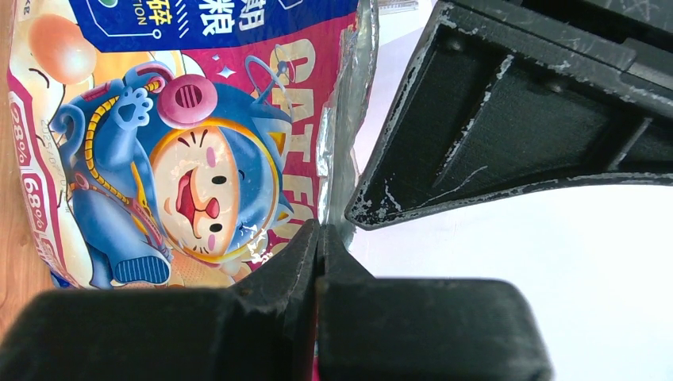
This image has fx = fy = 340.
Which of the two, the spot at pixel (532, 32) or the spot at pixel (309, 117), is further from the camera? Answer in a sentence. Of the spot at pixel (532, 32) and the spot at pixel (309, 117), the one sitting further away is the spot at pixel (309, 117).
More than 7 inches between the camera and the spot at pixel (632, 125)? Nope
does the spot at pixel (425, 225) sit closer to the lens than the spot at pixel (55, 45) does Nope
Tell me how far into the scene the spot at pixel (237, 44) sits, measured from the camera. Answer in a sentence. From the lens, the spot at pixel (237, 44) is about 7.4 inches away.
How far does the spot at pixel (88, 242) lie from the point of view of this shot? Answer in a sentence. The camera sees the spot at pixel (88, 242) at a depth of 8.8 inches.
